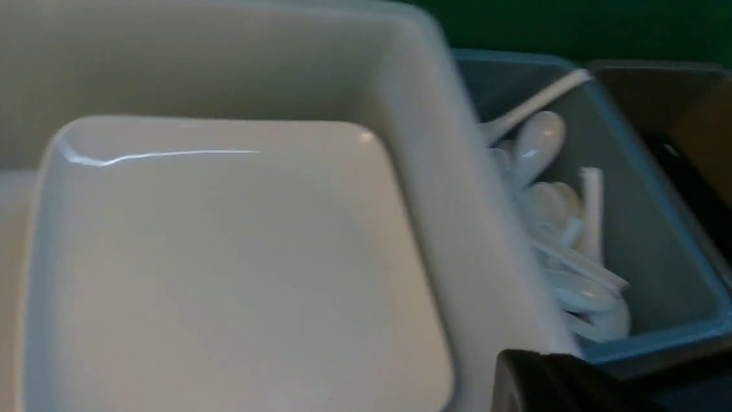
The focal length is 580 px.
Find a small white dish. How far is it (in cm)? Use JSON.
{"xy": [233, 336], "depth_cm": 34.2}
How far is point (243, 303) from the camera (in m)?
0.356
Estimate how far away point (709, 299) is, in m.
0.448
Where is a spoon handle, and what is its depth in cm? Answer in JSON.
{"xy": [496, 127], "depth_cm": 57.0}
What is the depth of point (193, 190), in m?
0.384
